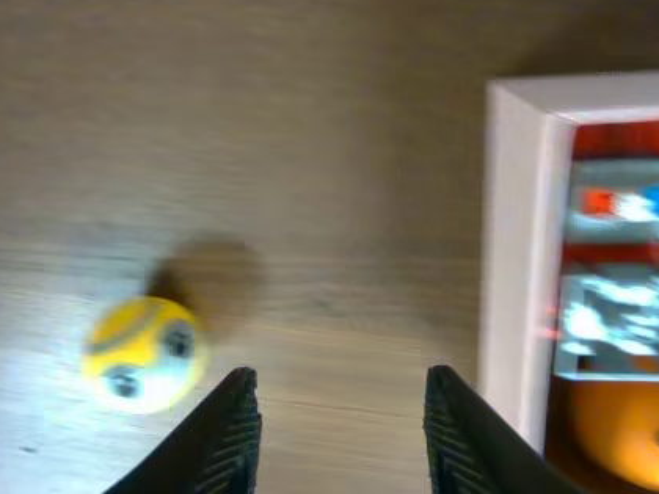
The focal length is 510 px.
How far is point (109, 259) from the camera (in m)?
0.287
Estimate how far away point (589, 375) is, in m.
0.184
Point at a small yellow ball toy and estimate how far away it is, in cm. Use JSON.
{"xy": [145, 347], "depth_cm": 24.4}
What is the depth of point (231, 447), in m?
0.075
